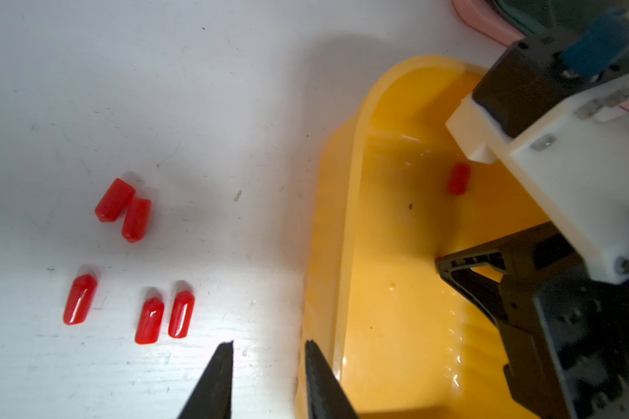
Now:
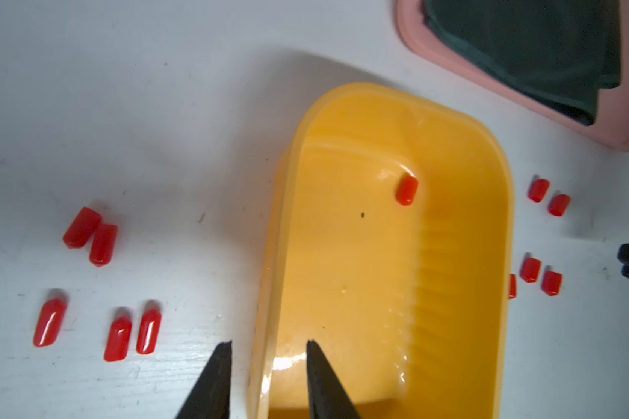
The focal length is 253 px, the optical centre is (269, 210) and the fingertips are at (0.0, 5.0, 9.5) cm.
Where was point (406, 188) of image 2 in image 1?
[458, 176]
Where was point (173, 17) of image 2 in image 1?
out of view
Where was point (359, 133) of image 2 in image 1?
[413, 112]
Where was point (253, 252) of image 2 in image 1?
[290, 234]
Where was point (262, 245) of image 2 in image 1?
[300, 228]
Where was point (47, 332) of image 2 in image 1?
[77, 309]
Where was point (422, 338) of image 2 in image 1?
[477, 338]
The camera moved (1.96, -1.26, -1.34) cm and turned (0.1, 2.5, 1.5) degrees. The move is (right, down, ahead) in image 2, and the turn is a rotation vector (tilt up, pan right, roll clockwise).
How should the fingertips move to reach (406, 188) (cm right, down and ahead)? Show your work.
In image 1: (458, 176)
Lens distortion: small
Without the rotation = (458, 176) rotated by (-0.1, -2.5, -1.5) degrees = (440, 173)
Parallax in x = 440 - 406 = 34 px
Pixels from centre = 440 - 269 = 171 px
Depth = (focal length × move right - pixels from centre × move ahead) / parallax = (253 × 1.96 - 171 × (-1.34)) / 34 = (495.88 - (-229.14)) / 34 = 725.02 / 34 = 21.3 cm
Right of the camera ≈ 11.5 cm
Down from the camera ≈ -1.7 cm
Offset = (right, down, depth) - fingertips = (11.5, -1.7, 21.3) - (0.0, 5.0, 9.5) = (11.5, -6.7, 11.8) cm
Between the fingers? no
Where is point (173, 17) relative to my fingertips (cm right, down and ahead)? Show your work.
In image 1: out of view, so can't triangulate
Estimated depth ≈ 17.4 cm
Right of the camera ≈ -6.6 cm
Down from the camera ≈ -12.4 cm
Offset = (right, down, depth) - fingertips = (-6.6, -12.4, 17.4) - (0.0, 5.0, 9.5) = (-6.6, -17.4, 7.9) cm
Between the fingers? no
